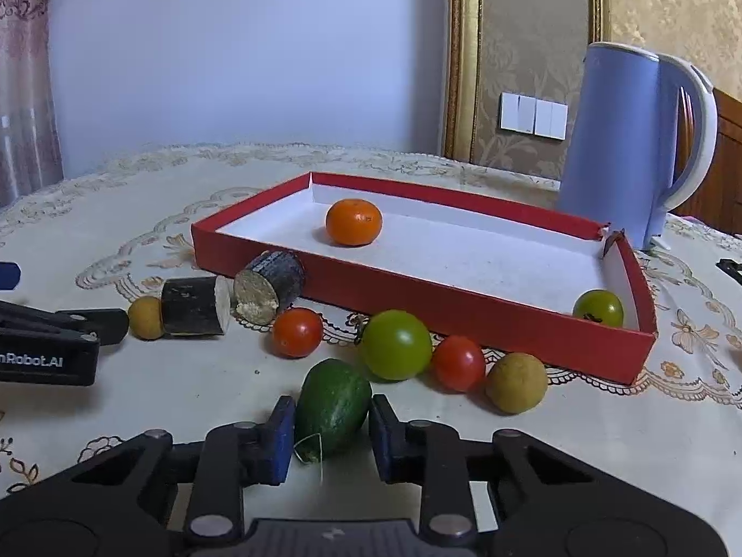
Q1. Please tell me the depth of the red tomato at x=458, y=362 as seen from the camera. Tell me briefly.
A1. Estimated at 18.3 cm.

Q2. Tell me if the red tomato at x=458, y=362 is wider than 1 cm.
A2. Yes

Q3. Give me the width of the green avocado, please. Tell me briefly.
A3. My estimate is 2.4 cm.

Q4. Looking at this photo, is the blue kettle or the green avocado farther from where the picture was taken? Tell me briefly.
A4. I think the blue kettle.

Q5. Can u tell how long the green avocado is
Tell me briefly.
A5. Best guess, 3.7 cm.

